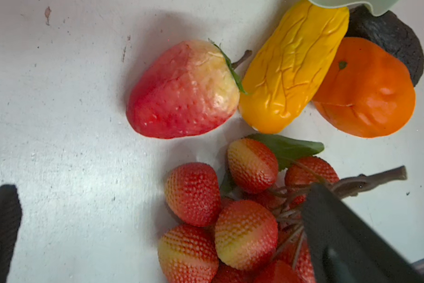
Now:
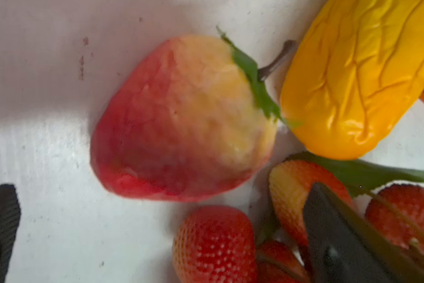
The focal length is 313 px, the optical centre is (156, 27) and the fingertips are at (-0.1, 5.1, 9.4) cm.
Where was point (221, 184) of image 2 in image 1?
[209, 122]
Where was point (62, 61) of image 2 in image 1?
[113, 48]
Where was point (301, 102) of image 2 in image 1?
[251, 92]
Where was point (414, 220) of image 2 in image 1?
[311, 170]
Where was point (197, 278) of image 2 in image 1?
[184, 198]
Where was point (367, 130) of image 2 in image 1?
[286, 108]
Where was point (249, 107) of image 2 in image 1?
[228, 77]
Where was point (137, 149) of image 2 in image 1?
[156, 104]
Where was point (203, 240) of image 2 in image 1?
[189, 175]
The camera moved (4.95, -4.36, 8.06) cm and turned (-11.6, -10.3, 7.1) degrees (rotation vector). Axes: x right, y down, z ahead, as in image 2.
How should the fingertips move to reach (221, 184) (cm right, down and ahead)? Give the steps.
Match in image 1: (209, 122)
Lens distortion: small
Corrected for the turn = (209, 122) rotated by (11.6, 10.3, -7.1) degrees = (274, 48)
Shift in y = 48 − 184 = -136 px
Pixels from centre = 48 − 27 = 21 px
Depth = (focal length × move down − pixels from centre × move ahead) ÷ shift = (313 × (-4.36) − 21 × 8.06) ÷ (-136) = (-1364.68 − 169.26) ÷ (-136) = -1533.94 ÷ (-136) = 11.3 cm
Right of the camera ≈ 2.3 cm
Down from the camera ≈ 5.3 cm
Offset = (right, down, depth) − fingertips = (2.3, 5.3, 11.3) − (-0.1, 5.1, 9.4) = (2.4, 0.2, 1.9) cm
If I closed now, would that point be between the fingertips? maybe
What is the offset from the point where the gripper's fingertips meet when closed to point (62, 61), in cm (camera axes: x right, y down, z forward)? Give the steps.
Match in image 1: (113, 48)
Lens distortion: small
Corrected for the turn = (113, 48) rotated by (11.6, 10.3, -7.1) degrees = (168, -14)
Shift in x = 168 − 62 = 106 px
Pixels from centre = 168 − 156 = 12 px
Depth = (focal length × move right − pixels from centre × move ahead) ÷ shift = (313 × 4.95 − 12 × 8.06) ÷ 106 = (1549.35 − 96.72) ÷ 106 = 1452.63 ÷ 106 = 13.7 cm
Right of the camera = (x − centre x) × depth ÷ focal length = (62 − 156) × 13.7 ÷ 313 = -4.1 cm
Down from the camera = (y − centre y) × depth ÷ focal length = (61 − 27) × 13.7 ÷ 313 = 1.5 cm
Offset = (right, down, depth) − fingertips = (-4.1, 1.5, 13.7) − (-0.1, 5.1, 9.4) = (-4.0, -3.6, 4.3) cm
If I closed now, would that point be between the fingertips? no
